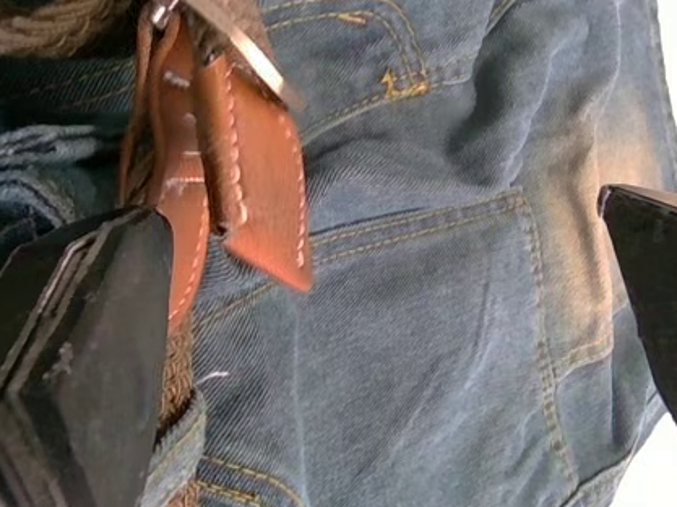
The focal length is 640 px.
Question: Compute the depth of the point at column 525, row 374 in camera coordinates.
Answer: 27.9 centimeters.

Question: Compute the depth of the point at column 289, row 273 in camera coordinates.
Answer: 11.7 centimeters.

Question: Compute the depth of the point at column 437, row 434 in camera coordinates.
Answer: 22.9 centimeters.

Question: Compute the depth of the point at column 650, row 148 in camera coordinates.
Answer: 39.2 centimeters.

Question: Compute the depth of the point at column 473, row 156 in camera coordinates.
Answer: 25.2 centimeters.

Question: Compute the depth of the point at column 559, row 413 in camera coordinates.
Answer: 29.9 centimeters.

